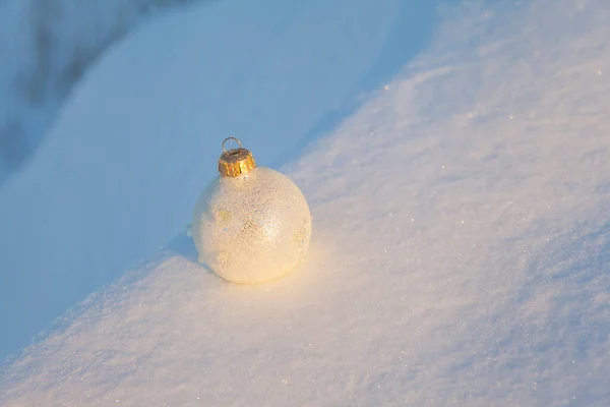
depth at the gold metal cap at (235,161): 519 millimetres
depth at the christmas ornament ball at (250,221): 518 millimetres
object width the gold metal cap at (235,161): 19 millimetres
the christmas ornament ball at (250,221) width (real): 66 millimetres
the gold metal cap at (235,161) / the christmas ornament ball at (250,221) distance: 34 millimetres
